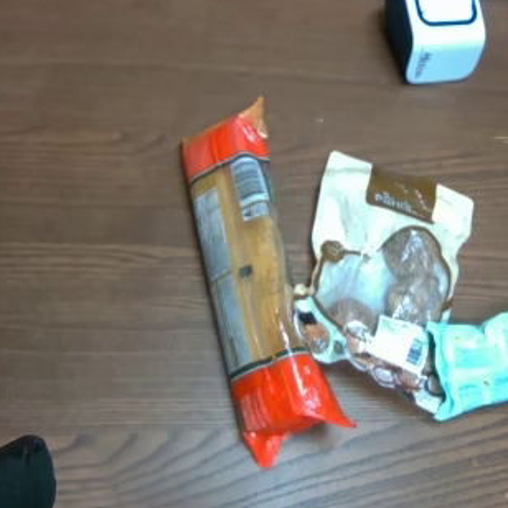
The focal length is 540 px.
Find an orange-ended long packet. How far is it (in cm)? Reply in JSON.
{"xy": [281, 388], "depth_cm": 38.9}
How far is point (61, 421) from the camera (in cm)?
40.0
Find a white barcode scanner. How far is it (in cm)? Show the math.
Pixel: (434, 20)
Edges: (386, 31), (484, 31)
Size in the image = 484 - 386 = 98 px
True size ~ 10.9 cm
Distance = focal length * true size / size in the image = 540 * 10.9 / 98 = 60.1 cm
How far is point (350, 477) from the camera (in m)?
0.424
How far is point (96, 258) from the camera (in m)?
0.454
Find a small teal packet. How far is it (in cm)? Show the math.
Pixel: (493, 365)
Edges: (481, 326), (498, 403)
Size in the image = sqrt((498 - 481)**2 + (403 - 326)**2) = 79 px
True size ~ 6.7 cm
Distance = focal length * true size / size in the image = 540 * 6.7 / 79 = 45.8 cm
